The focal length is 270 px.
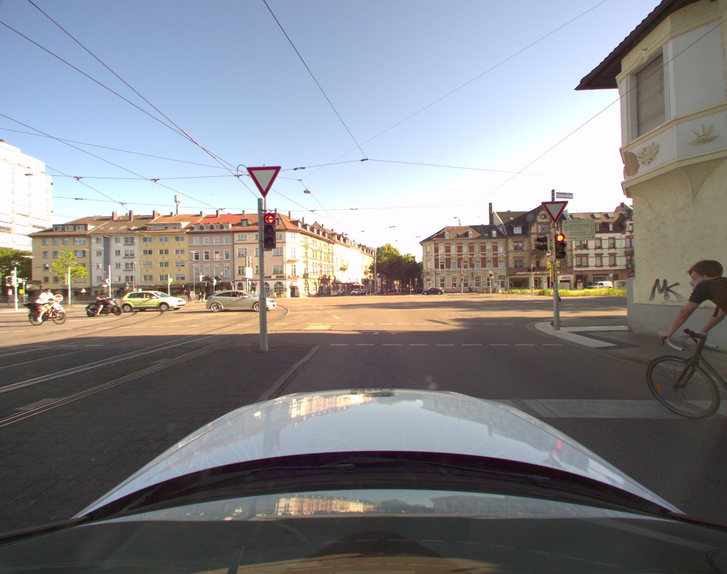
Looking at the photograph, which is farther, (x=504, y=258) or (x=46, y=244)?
(x=46, y=244)

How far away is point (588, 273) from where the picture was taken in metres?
57.4

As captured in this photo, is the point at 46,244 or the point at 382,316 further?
the point at 46,244

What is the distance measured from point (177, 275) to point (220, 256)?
10.4 m

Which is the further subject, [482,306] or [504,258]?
[504,258]

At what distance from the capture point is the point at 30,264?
206ft

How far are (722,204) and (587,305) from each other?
46.1ft

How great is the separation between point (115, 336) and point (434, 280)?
53508 millimetres

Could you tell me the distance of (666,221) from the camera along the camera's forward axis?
6688mm

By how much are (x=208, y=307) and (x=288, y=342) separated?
12.6 meters

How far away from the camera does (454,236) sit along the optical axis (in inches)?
2293

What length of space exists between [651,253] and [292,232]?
190 ft

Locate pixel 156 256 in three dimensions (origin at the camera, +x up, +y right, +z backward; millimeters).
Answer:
(6225, -45652, -58490)

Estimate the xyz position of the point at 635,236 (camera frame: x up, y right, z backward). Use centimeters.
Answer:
(134, 735, -749)

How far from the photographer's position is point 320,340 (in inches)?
297

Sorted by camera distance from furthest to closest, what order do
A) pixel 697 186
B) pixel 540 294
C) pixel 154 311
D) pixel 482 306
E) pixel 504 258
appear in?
pixel 504 258
pixel 540 294
pixel 154 311
pixel 482 306
pixel 697 186

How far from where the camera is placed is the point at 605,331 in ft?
26.5

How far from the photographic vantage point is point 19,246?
7588 centimetres

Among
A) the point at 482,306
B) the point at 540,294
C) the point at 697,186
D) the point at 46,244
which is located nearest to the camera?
the point at 697,186

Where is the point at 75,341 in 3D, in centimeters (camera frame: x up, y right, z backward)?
(-164, -870, -808)

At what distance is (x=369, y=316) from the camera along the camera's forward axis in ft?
44.2

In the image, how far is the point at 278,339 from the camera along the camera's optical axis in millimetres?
7614

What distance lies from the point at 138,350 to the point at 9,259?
99.3 meters
